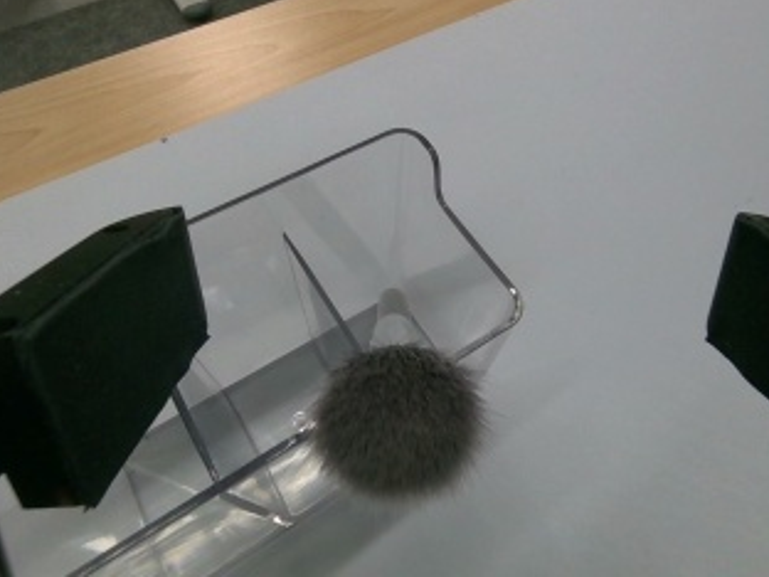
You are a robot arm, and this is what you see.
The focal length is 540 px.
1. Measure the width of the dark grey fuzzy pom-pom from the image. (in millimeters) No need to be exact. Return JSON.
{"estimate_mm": 26}
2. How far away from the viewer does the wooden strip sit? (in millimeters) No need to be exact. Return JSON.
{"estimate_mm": 286}
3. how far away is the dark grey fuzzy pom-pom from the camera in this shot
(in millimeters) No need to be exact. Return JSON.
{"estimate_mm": 82}
